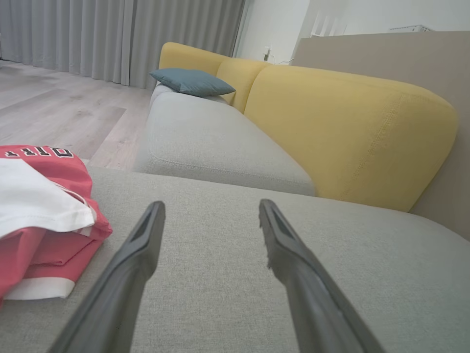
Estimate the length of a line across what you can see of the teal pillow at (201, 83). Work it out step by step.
Physical size ≈ 65.5 cm
Edge pixels: (150, 72), (234, 91)
Size in the image = √((234 - 150)² + (91 - 72)²) = 86 px
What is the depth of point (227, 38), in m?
3.380
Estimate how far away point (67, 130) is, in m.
1.503
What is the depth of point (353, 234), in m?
0.417
